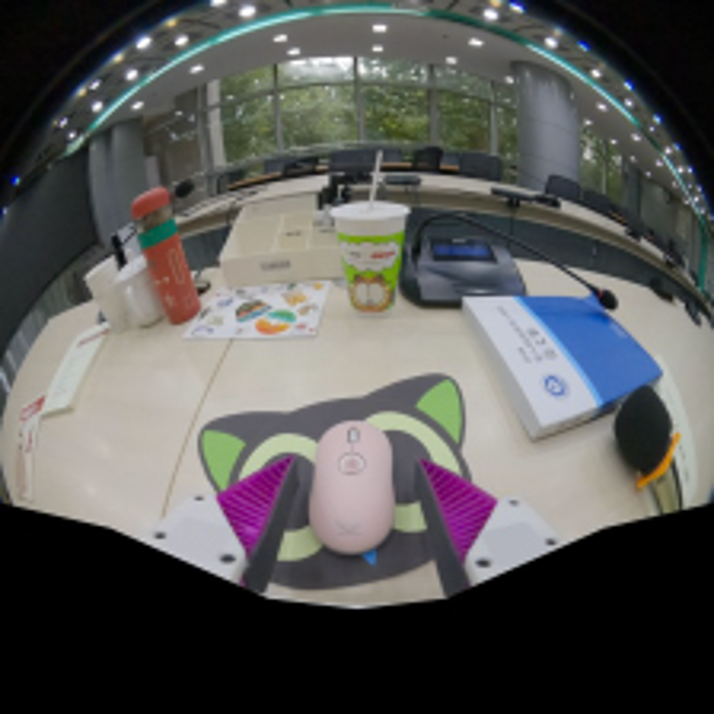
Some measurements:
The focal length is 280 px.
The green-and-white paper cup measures 65 mm across.
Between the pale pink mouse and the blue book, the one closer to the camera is the pale pink mouse.
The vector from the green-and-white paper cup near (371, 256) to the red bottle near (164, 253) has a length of 297 mm.
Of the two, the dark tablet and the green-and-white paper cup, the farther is the dark tablet.
